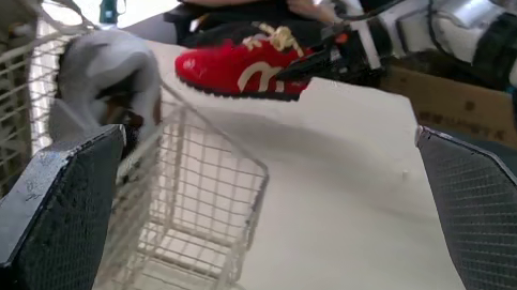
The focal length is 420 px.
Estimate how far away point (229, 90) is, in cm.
49.6
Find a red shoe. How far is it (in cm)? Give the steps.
Pixel: (232, 70)
Opposite edges: (179, 56), (290, 63)
Size in pixels = √((290 − 179)² + (63 − 56)²) = 111 px
Actual size ≈ 13.4 cm
Distance from the camera = focal length × actual size ÷ size in pixels = 420 × 13.4 ÷ 111 = 50.7 cm
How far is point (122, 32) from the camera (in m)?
0.23
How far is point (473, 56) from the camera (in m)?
0.41
